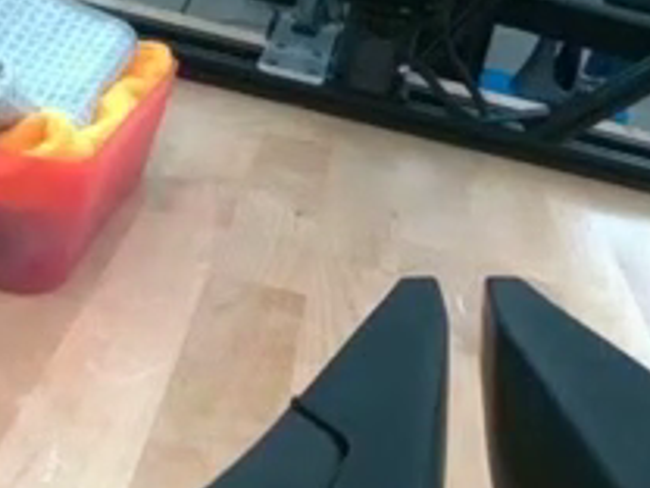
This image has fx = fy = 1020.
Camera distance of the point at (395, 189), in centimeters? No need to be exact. 65 cm
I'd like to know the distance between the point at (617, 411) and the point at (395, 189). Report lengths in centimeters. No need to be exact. 58 cm
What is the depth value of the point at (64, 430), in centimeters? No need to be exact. 37 cm
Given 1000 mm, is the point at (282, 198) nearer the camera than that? Yep
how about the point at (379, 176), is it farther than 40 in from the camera Nope
